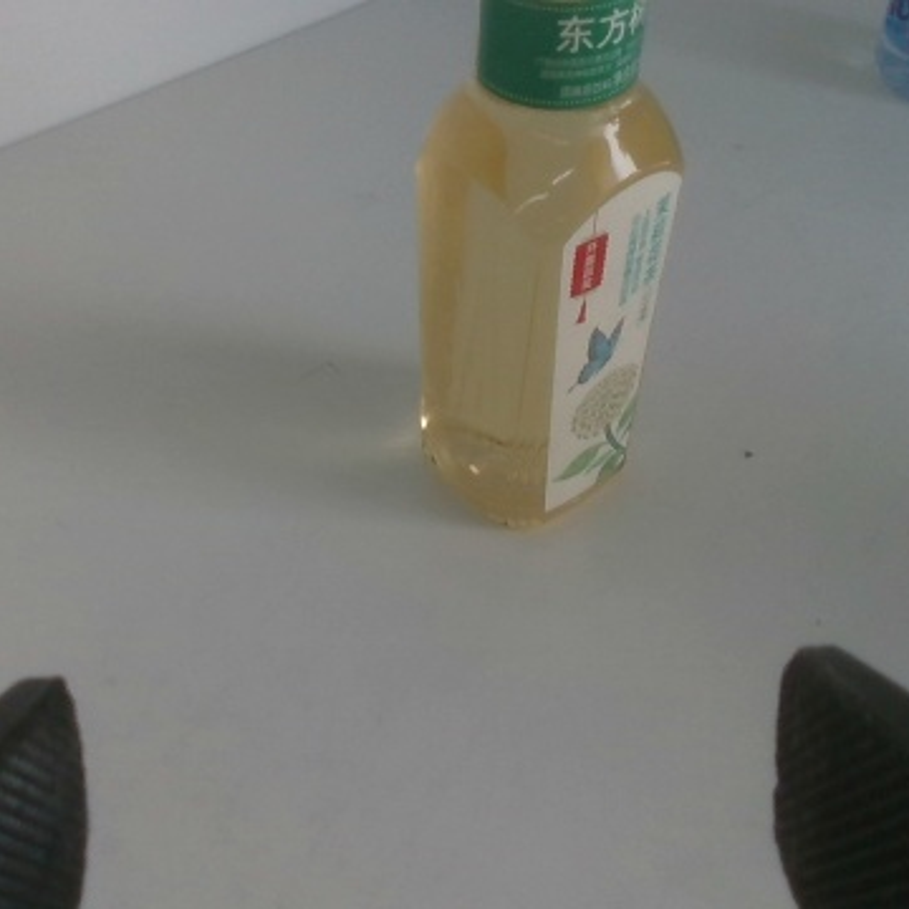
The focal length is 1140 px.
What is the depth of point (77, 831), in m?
0.12
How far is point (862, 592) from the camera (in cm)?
36.5
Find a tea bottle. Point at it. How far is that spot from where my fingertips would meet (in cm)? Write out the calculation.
Where the fingertips would meet: pixel (440, 751), depth ≈ 11.9 cm
Tea bottle: pixel (554, 279), depth ≈ 30.1 cm
Ahead = object depth - fingertip depth = 30.1 - 11.9 = 18.2 cm
Right of the fingertips ≈ 3.6 cm
Down from the fingertips ≈ -7.7 cm
Distance = √(ahead² + right² + down²) = √(18.2² + 3.6² + (-7.7)²) = 20.1 cm
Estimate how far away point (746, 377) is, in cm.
43.3
